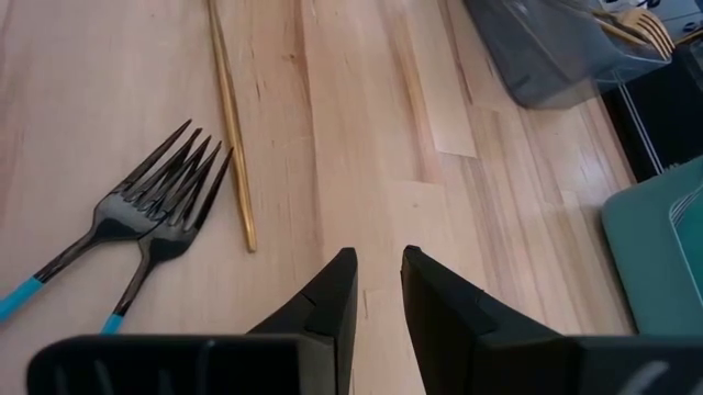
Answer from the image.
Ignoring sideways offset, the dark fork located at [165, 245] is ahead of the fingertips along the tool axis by 33mm.
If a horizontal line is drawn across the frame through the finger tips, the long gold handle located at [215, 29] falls above it.
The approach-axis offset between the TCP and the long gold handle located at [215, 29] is 122mm.
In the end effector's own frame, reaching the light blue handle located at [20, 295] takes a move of 119mm to the left, 15mm down and 2mm forward.
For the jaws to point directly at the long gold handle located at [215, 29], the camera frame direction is up.
